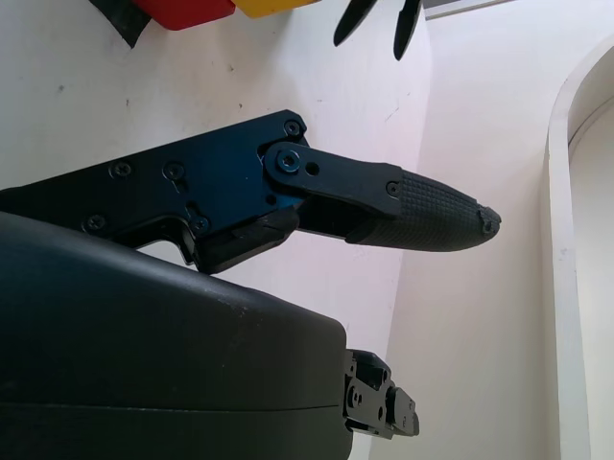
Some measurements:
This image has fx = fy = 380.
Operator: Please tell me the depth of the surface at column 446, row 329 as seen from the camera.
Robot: 79.7 cm.
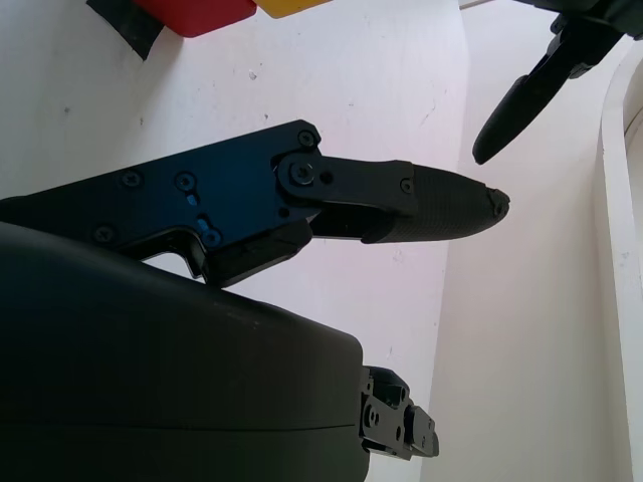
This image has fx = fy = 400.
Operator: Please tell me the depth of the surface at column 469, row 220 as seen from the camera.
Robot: 10.1 cm.
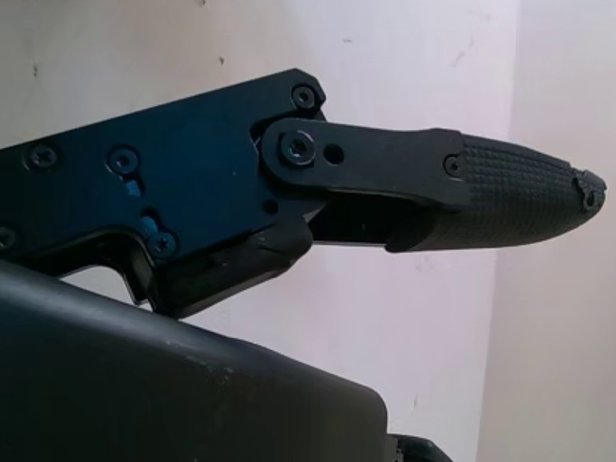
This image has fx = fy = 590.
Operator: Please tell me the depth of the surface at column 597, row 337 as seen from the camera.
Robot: 76.7 cm.
